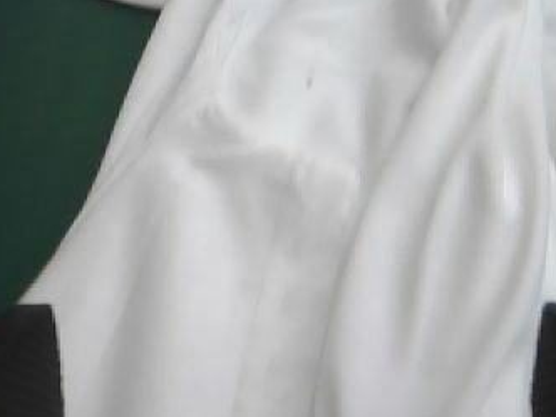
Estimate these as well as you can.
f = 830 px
distance from camera to the point at (533, 262) ... 255 mm
distance from camera to the T-shirt located at (337, 118) ... 292 mm
distance from camera to the point at (119, 404) ... 260 mm
distance from camera to the point at (166, 250) ... 273 mm
distance from camera to the point at (149, 47) ... 315 mm
distance from camera to the point at (253, 282) ... 276 mm
